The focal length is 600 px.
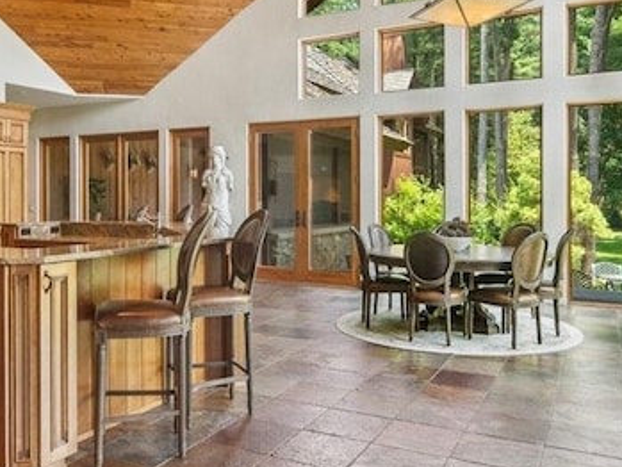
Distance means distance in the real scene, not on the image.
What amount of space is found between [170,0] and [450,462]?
24.1 ft

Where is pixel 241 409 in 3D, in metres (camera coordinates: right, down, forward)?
(-0.43, 1.05, 3.63)

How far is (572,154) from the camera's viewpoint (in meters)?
7.29

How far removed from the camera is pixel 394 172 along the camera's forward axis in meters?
8.25

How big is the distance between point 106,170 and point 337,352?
697 cm

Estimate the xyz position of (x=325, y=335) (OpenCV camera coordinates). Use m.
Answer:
(0.11, 0.93, 5.57)

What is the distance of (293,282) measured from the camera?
8792mm

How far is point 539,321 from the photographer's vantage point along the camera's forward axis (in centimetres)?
551

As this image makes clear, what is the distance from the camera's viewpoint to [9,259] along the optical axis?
2442 mm

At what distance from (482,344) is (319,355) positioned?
1464 mm

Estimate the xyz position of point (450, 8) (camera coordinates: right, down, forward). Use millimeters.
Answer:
(1222, -2007, 5330)

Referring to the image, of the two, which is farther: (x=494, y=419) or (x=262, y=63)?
(x=262, y=63)

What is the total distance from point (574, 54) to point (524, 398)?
15.9 feet

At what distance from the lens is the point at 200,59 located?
9.26m

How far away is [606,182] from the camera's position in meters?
7.19

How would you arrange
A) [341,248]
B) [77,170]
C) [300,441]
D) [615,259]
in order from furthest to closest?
[77,170] → [341,248] → [615,259] → [300,441]

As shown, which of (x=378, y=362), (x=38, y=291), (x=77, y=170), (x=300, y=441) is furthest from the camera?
(x=77, y=170)

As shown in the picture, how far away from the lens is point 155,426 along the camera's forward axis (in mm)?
3286

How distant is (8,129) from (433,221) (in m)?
5.61

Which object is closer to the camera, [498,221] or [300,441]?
[300,441]

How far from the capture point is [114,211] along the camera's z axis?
1029 centimetres

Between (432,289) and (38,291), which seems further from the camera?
(432,289)

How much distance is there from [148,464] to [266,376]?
1533mm
